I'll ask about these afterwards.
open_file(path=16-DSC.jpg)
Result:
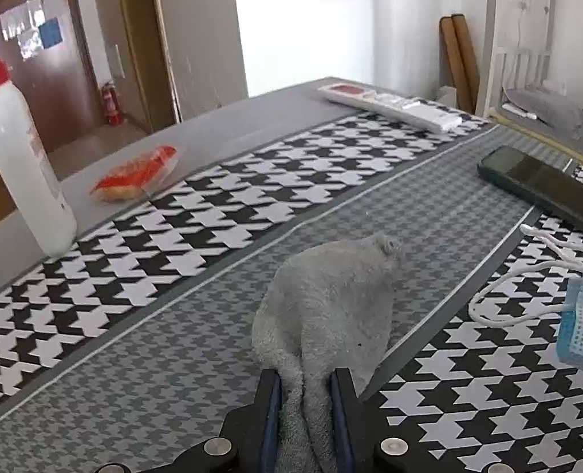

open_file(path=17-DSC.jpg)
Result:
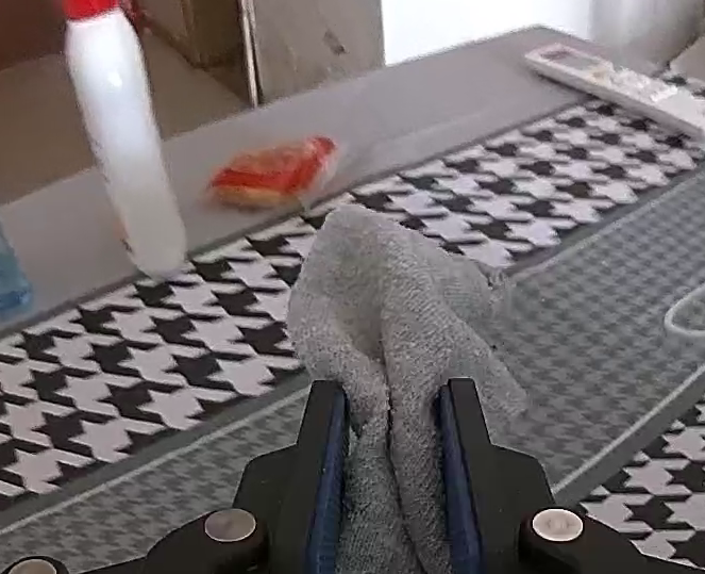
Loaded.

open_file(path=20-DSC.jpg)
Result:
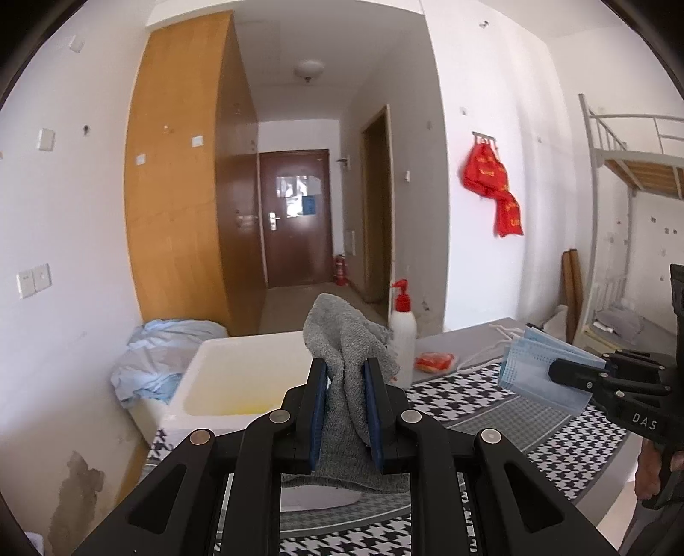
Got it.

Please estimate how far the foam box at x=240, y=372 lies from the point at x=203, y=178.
47.1 in
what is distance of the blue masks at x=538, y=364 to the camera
6.2 in
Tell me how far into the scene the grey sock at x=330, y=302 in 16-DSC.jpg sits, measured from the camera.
5.2 in
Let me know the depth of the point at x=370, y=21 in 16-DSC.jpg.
55.8 in
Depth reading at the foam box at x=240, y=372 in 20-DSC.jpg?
12.6 in
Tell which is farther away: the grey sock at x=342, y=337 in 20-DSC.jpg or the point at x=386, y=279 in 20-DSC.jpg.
the point at x=386, y=279 in 20-DSC.jpg
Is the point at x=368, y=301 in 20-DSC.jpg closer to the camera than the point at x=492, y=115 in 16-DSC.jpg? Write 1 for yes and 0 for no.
0
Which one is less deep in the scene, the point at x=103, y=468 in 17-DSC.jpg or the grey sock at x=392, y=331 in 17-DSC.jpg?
the grey sock at x=392, y=331 in 17-DSC.jpg
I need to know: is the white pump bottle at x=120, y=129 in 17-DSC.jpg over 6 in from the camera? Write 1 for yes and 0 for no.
1
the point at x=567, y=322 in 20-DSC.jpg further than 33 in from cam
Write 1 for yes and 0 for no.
1
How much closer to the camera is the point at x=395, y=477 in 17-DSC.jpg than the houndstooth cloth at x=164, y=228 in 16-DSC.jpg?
5.1 in
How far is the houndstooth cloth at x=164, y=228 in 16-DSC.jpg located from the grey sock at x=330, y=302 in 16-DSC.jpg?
6.1 in
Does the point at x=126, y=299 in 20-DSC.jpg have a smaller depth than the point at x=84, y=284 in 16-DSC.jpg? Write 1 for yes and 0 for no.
0
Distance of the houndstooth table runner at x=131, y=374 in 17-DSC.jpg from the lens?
11.8 in
